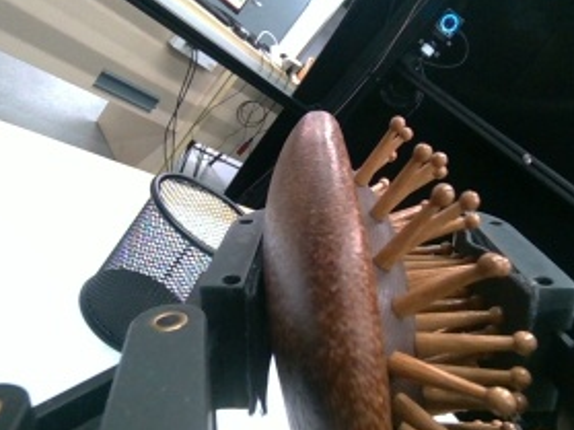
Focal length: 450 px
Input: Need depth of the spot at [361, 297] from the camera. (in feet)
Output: 0.2 ft
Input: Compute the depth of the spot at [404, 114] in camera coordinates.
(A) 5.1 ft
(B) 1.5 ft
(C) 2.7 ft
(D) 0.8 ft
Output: (A) 5.1 ft
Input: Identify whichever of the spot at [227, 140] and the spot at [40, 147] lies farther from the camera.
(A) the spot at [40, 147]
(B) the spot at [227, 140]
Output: (B) the spot at [227, 140]
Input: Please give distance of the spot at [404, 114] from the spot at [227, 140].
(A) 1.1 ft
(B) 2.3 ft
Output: (B) 2.3 ft
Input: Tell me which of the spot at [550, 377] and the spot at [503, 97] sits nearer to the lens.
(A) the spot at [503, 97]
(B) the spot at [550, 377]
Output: (B) the spot at [550, 377]
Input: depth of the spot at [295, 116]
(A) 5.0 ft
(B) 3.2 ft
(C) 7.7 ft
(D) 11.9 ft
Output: (A) 5.0 ft
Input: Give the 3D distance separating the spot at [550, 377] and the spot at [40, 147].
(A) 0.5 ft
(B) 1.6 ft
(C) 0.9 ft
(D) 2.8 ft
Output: (B) 1.6 ft
